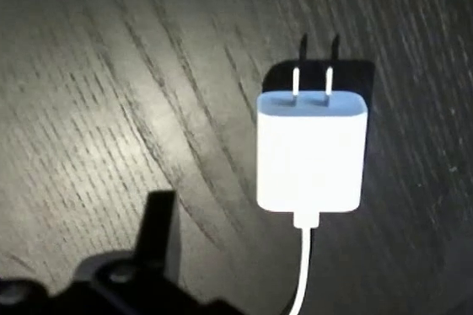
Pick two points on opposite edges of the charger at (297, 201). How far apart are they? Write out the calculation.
Physical size ≈ 4.3 cm
Endpoints: (257, 201), (359, 201)
Size in the image = 359 - 257 = 102 px
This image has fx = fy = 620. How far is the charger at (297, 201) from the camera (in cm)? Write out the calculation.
Distance from the camera = focal length * physical size / size in the image = 620 * 4.3 / 102 = 26.1 cm
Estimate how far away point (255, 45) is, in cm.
25.6
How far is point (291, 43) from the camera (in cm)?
25.5
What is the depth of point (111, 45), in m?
0.257
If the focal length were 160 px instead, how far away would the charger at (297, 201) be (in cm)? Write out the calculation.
Distance from the camera = focal length * physical size / size in the image = 160 * 4.3 / 102 = 6.7 cm
